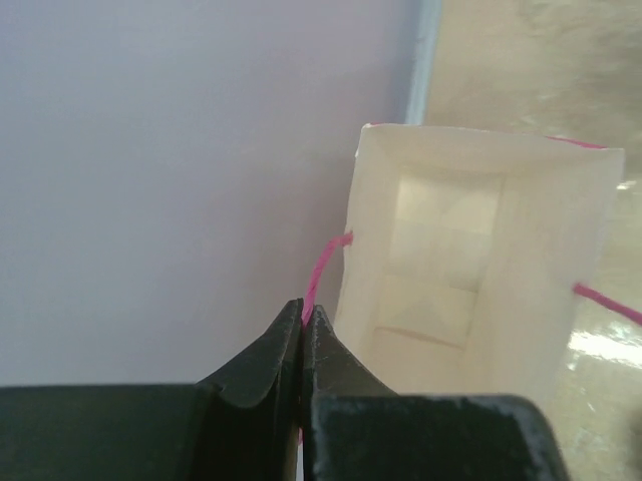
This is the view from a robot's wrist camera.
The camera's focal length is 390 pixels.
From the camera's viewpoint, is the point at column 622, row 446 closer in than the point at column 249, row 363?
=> No
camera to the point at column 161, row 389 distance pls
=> 3.4 centimetres
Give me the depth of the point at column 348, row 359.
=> 8.9 centimetres
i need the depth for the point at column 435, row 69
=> 44.1 centimetres
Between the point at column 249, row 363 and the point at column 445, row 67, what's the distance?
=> 44.2 centimetres
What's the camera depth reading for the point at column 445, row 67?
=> 43.6 centimetres
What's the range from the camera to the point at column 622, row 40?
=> 36.2 centimetres
